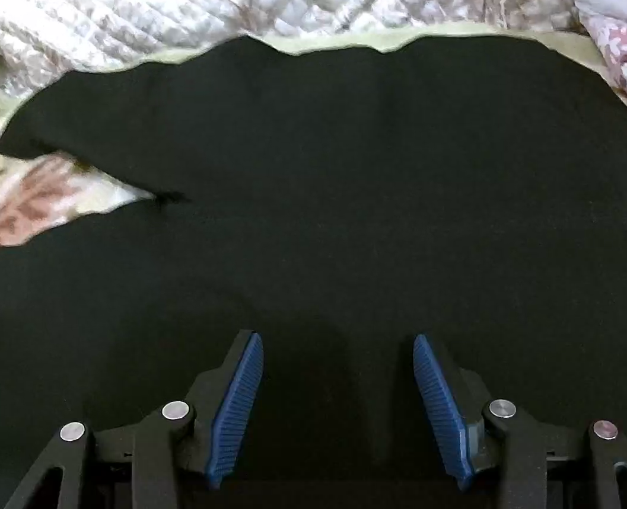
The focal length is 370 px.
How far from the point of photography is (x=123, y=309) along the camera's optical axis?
0.481 ft

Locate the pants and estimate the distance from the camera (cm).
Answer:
(368,181), 16.9 cm

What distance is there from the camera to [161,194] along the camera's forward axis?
0.183m

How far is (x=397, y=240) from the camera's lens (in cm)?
14.8

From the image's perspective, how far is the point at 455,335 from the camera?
0.122 m

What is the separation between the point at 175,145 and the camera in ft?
0.672

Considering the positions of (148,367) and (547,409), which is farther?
(148,367)

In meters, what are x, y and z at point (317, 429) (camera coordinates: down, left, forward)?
(0.058, -0.001, 0.112)

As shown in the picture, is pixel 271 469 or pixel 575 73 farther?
pixel 575 73

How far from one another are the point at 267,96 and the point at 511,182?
0.524 ft

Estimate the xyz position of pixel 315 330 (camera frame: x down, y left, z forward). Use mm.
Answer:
(28, -1, 132)

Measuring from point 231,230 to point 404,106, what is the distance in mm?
123

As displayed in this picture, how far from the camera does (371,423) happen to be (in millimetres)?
110

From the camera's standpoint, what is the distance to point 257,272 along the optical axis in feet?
0.485

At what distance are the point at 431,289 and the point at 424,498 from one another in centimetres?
7.6

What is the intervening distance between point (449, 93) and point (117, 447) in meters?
0.232

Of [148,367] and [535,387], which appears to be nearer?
[535,387]

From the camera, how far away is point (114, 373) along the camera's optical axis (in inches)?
5.14
